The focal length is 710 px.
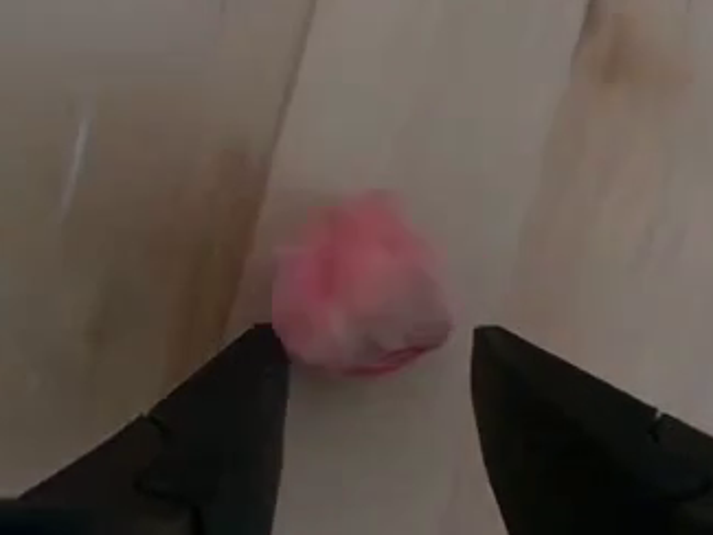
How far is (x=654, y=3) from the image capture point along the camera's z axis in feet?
0.413

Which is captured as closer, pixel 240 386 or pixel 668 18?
pixel 240 386

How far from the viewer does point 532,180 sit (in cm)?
12.2

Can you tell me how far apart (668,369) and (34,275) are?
4.48 inches

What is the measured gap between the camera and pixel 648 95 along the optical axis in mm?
128

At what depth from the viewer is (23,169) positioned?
9.2 centimetres

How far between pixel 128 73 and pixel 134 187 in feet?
0.052

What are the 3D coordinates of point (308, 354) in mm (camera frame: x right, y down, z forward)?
(-7, 12, 97)

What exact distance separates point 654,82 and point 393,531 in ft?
0.298

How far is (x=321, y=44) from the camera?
105 millimetres

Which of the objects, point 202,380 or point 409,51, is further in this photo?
point 409,51

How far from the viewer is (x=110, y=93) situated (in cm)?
9.5

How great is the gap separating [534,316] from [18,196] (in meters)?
0.085

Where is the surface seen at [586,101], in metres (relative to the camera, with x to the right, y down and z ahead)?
(0.039, -0.029, 0.124)

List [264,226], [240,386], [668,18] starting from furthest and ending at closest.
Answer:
[668,18] > [264,226] > [240,386]

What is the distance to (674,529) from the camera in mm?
59

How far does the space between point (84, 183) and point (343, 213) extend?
0.122ft

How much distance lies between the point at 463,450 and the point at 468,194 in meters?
0.044

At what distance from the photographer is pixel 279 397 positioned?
97 millimetres

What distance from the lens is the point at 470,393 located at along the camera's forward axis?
11.4 cm

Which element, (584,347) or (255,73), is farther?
(584,347)

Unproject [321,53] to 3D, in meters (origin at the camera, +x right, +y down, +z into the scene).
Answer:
(-0.005, -0.032, 0.105)

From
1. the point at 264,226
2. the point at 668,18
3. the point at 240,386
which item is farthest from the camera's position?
the point at 668,18
